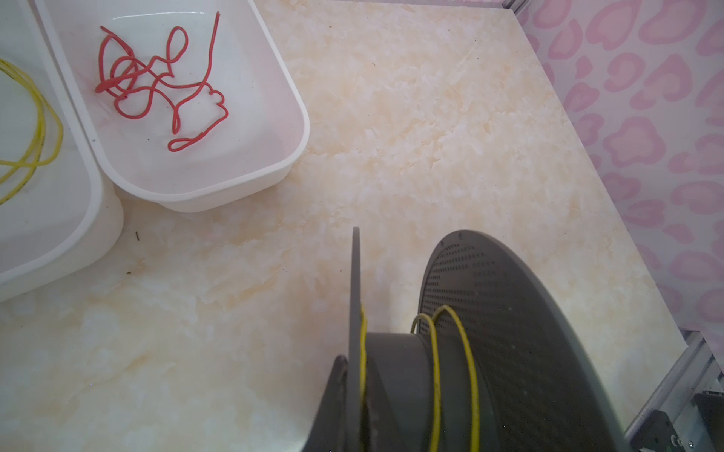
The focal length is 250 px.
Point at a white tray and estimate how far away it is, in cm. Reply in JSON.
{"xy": [247, 153], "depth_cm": 27.9}
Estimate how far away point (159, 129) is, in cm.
25.5
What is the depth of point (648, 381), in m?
0.40
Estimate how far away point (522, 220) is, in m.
0.40
